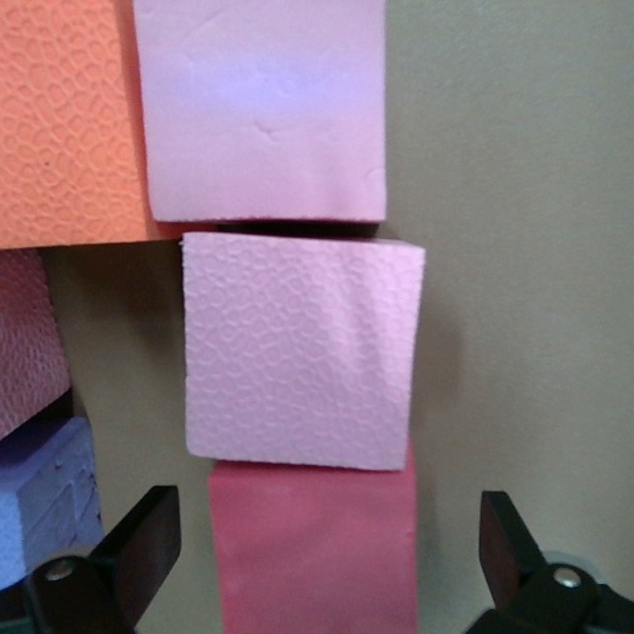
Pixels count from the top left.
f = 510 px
**Question:** Cropping steadily from the right border, which object starts losing pixels first: the purple block at (301, 326) or the orange block at (40, 144)?
a: the purple block
b: the orange block
**Answer:** a: the purple block

**Question:** Counting objects from the left edge of the photo, would the purple block at (301, 326) be counted before the orange block at (40, 144)?
a: yes
b: no
**Answer:** b: no

